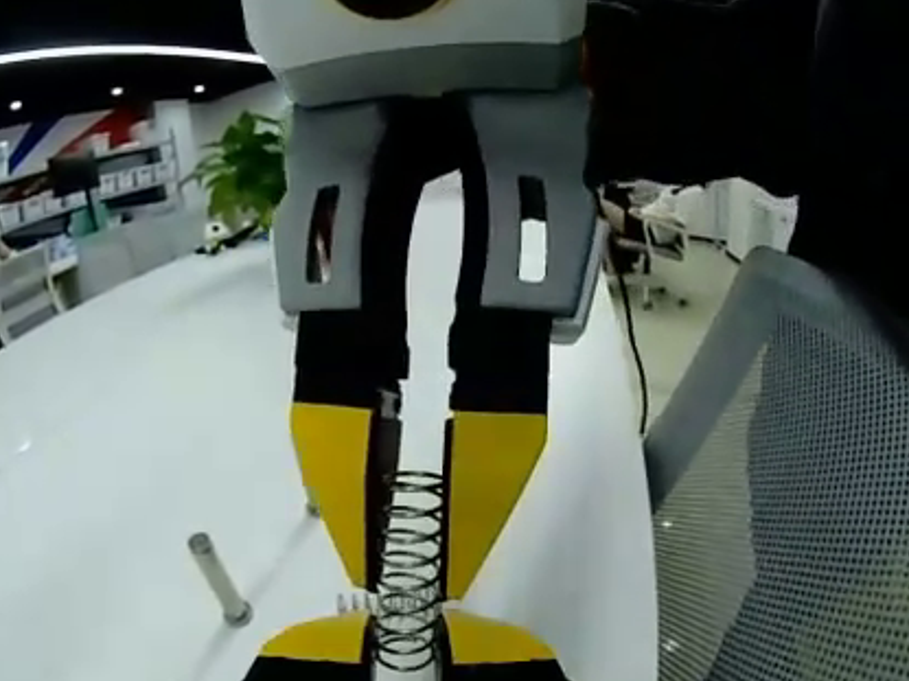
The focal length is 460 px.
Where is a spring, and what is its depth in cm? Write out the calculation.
Location: (408, 598)
Edges: (383, 570), (440, 572)
Span in pixels = sqrt((440 - 383)**2 + (572 - 570)**2) = 57 px
True span ~ 1.4 cm
Depth = focal length * true span / span in pixels = 460 * 1.4 / 57 = 11.3 cm
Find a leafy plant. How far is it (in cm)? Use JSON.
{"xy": [242, 163], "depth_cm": 69.9}
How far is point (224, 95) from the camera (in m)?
5.297
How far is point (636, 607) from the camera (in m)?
0.198
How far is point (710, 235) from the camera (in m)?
3.696
